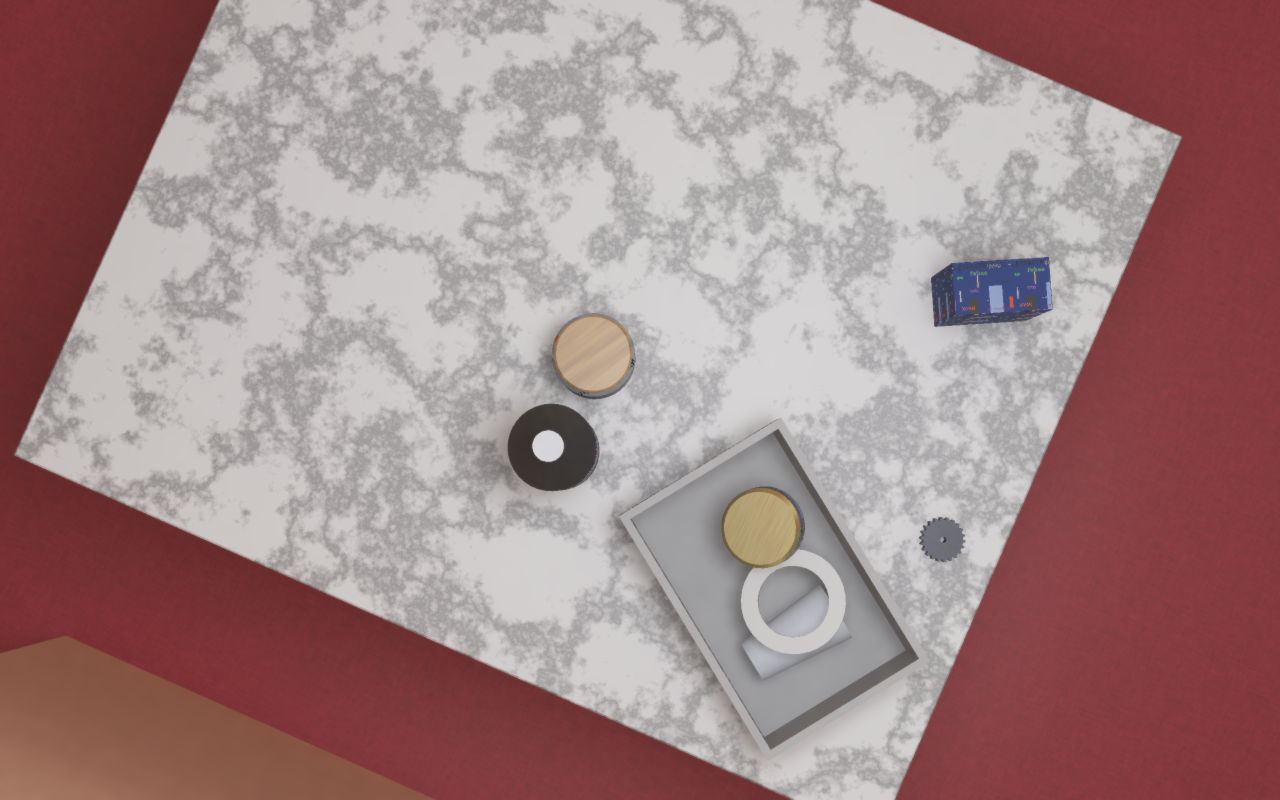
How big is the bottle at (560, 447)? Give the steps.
Real span ≈ 9.0 cm
Endpoints: (508, 447), (598, 447)
Apparent span = 598 − 508 = 90 px
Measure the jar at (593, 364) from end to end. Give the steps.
Real span ≈ 9.0 cm
Endpoints: (593, 313), (593, 398)
Apparent span = 398 − 313 = 85 px
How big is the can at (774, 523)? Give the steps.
Real span ≈ 8.8 cm
Endpoints: (723, 540), (802, 514)
Apparent span = √((802 − 723)² + (540 − 514)²) = 83 px
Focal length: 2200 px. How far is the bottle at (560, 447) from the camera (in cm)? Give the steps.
Distance from the camera = focal length × real span / apparent span = 2200 × 9.0 / 90 = 220.0 cm
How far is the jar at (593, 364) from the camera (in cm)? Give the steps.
Distance from the camera = focal length × real span / apparent span = 2200 × 9.0 / 85 = 232.9 cm
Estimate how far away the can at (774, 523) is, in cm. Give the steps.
Distance from the camera = focal length × real span / apparent span = 2200 × 8.8 / 83 = 233.3 cm
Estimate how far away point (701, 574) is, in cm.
242.4
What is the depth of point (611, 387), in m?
2.332
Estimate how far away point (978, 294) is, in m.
2.276
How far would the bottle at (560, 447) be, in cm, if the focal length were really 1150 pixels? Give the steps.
Distance from the camera = focal length × real span / apparent span = 1150 × 9.0 / 90 = 115.0 cm
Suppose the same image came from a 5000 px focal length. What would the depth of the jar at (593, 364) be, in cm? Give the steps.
Distance from the camera = focal length × real span / apparent span = 5000 × 9.0 / 85 = 529.4 cm
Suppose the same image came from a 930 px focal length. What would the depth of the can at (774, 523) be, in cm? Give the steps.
Distance from the camera = focal length × real span / apparent span = 930 × 8.8 / 83 = 98.6 cm
